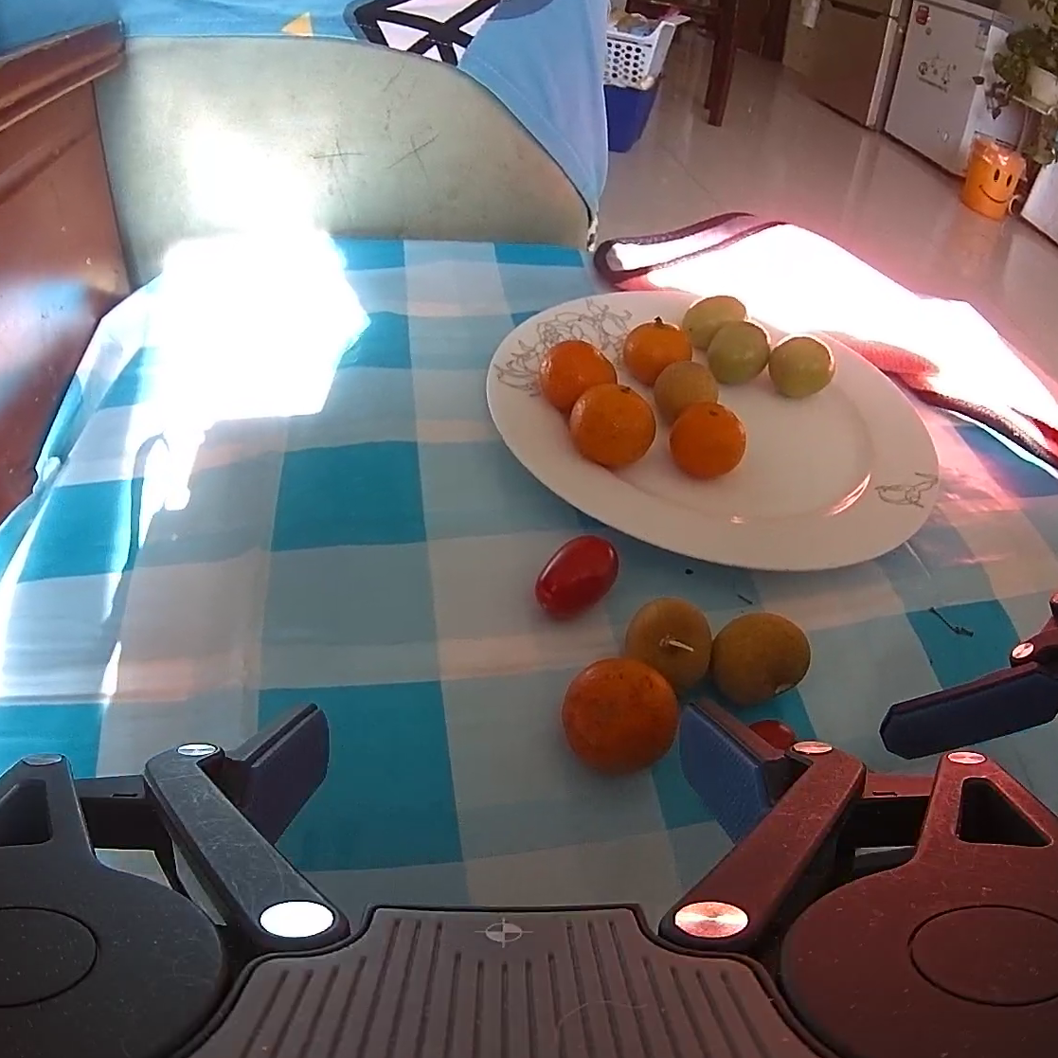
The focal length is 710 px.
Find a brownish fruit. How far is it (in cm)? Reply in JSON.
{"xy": [671, 631], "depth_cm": 19.7}
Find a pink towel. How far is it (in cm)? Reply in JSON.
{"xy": [791, 276], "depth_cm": 38.0}
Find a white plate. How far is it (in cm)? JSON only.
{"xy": [833, 485], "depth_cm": 27.0}
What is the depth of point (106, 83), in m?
0.30
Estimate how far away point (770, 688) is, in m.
0.19
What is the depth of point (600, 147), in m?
0.40
